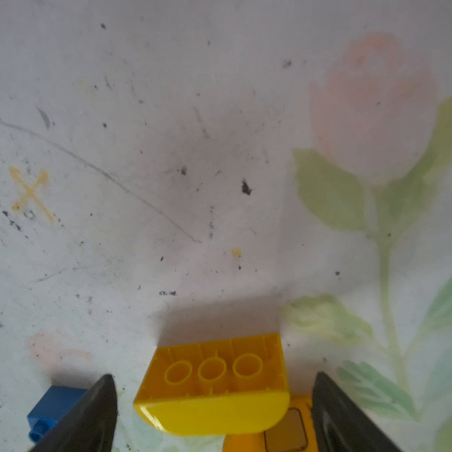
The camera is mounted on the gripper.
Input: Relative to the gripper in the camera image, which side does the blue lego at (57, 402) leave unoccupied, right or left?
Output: right
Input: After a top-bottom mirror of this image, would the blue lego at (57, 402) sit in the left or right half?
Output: left
